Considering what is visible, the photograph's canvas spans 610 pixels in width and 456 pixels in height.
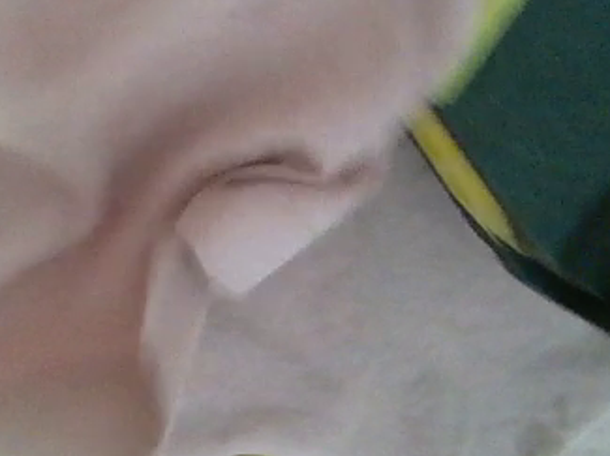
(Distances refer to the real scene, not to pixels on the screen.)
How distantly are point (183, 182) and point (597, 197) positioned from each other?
0.261 feet

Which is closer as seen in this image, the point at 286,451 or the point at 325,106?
the point at 325,106

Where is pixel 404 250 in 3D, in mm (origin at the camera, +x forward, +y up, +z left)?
(219, -6, -27)

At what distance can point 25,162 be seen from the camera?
5.94 inches

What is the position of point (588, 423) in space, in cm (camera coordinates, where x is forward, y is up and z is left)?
(28.0, -6.9, -9.8)

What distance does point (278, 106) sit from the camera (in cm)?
15.3

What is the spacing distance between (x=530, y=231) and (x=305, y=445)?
0.12 meters

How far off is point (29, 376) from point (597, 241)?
122mm

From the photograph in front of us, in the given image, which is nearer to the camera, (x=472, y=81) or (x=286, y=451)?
(x=472, y=81)

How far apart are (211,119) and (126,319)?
0.05 m

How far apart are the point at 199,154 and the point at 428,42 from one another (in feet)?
0.17

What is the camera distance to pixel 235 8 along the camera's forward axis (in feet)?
0.50

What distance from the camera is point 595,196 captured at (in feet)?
0.45

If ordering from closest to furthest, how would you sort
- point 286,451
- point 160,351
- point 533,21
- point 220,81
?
1. point 533,21
2. point 220,81
3. point 160,351
4. point 286,451

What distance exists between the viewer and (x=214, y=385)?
20.5 cm

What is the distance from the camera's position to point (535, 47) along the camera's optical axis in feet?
0.44

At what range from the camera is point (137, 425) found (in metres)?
0.18

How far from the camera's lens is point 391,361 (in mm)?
230

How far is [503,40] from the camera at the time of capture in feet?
0.44

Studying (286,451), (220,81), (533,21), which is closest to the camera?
(533,21)

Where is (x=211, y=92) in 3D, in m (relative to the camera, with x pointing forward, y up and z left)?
(0.155, 0.029, 0.020)

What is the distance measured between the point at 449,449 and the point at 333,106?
0.15 meters
